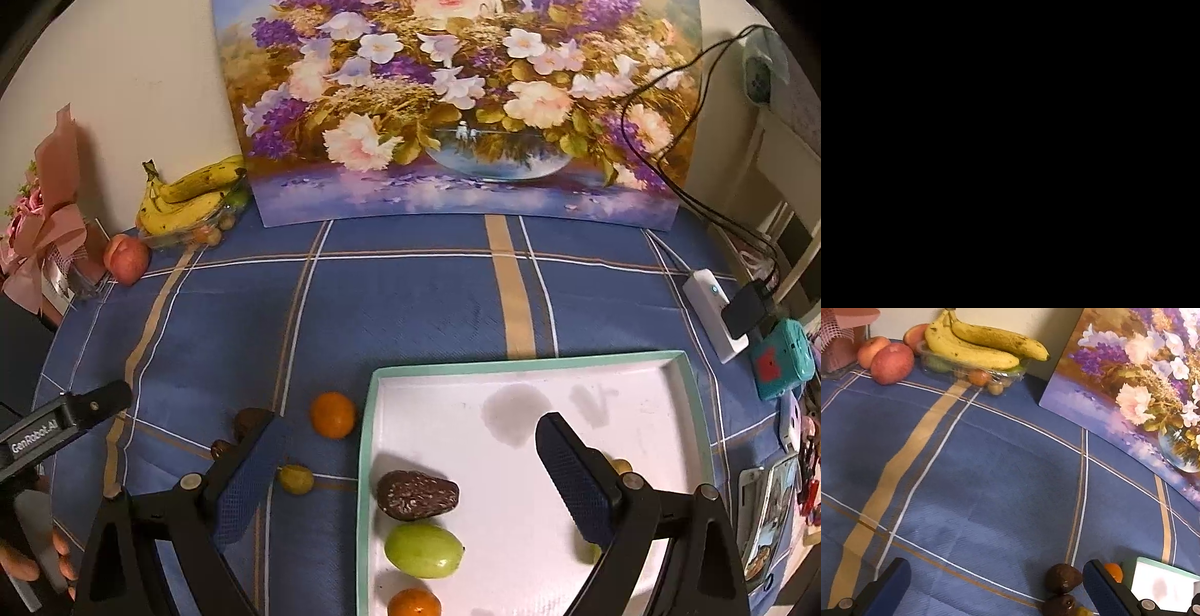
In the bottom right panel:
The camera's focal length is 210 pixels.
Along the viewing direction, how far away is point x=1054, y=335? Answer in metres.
0.340 metres
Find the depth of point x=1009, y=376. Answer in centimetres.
30.6 centimetres
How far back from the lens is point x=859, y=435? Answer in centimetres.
22.5 centimetres
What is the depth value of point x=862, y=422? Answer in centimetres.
23.8 centimetres
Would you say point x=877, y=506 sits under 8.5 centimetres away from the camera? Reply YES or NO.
NO
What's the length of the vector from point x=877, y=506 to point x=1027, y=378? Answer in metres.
0.358 metres
